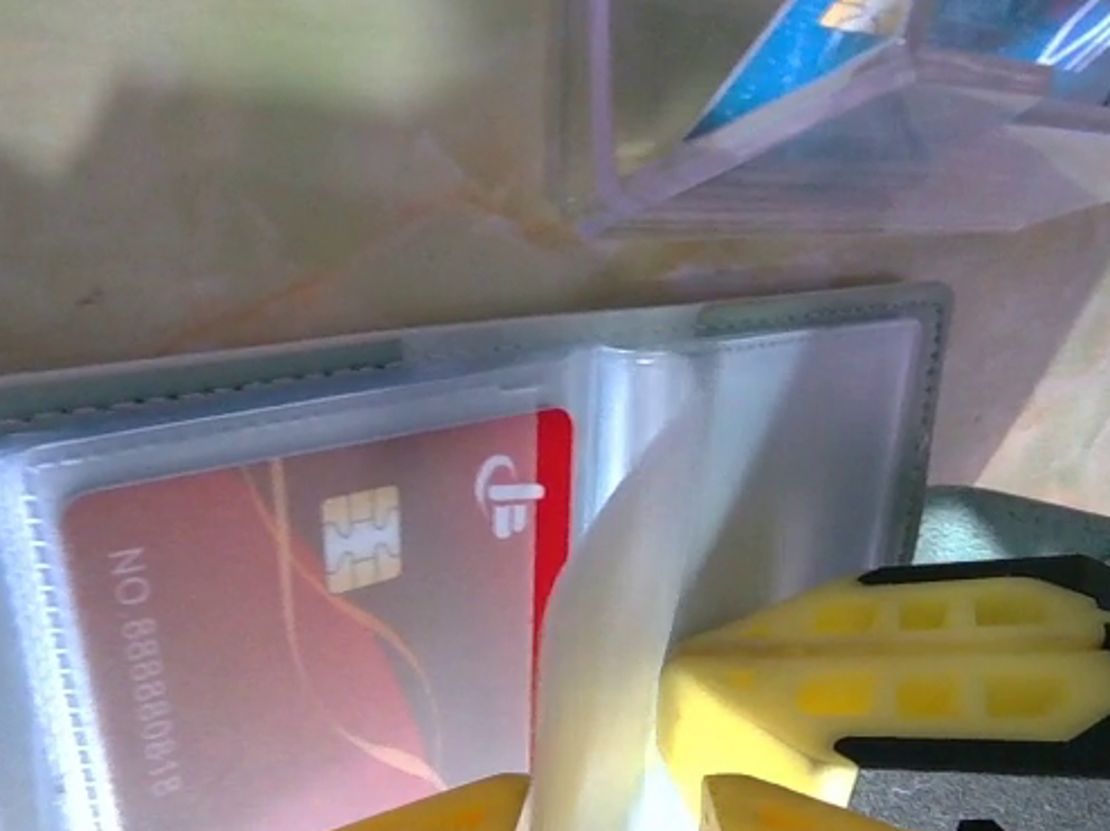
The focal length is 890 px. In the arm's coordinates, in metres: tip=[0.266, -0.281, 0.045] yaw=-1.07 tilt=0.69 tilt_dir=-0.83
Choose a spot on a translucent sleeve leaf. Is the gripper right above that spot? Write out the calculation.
Translucent sleeve leaf: pixel (619, 600)
Where the gripper would land: (504, 668)
Gap right in the picture ≈ 0.019 m
Gap up in the picture ≈ 0.003 m
Picture right, in the arm's axes = (cos(yaw), sin(yaw)) = (cos(-1.07), sin(-1.07)) = (0.480, -0.877)
Picture up, in the arm's axes = (-sin(yaw), cos(yaw)) = (0.877, 0.480)
Move = gap right × picture right + gap up × picture up = 0.019 × (0.480, -0.877) + 0.003 × (0.877, 0.480) = (0.012, -0.015) m
New position = tip + move = (0.266, -0.281) + (0.012, -0.015) = (0.278, -0.296) m
Length of the move = √(0.012² + (-0.015)²) = 0.019 m
Lined up (within 0.02 m)? 0.019 < 0.02, so yes
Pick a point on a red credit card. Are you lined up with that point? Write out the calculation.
Red credit card: pixel (295, 600)
Where the gripper would land: (504, 668)
Gap right in the picture ≈ -0.025 m
Gap up in the picture ≈ 0.017 m
Picture right, in the arm's axes = (cos(yaw), sin(yaw)) = (cos(-1.07), sin(-1.07)) = (0.480, -0.877)
Picture up, in the arm's axes = (-sin(yaw), cos(yaw)) = (0.877, 0.480)
Move = gap right × picture right + gap up × picture up = -0.025 × (0.480, -0.877) + 0.017 × (0.877, 0.480) = (0.003, 0.030) m
New position = tip + move = (0.266, -0.281) + (0.003, 0.030) = (0.269, -0.251) m
Length of the move = √(0.003² + 0.030²) = 0.030 m
Lined up (within 0.02 m)? 0.030 ≥ 0.02, so no
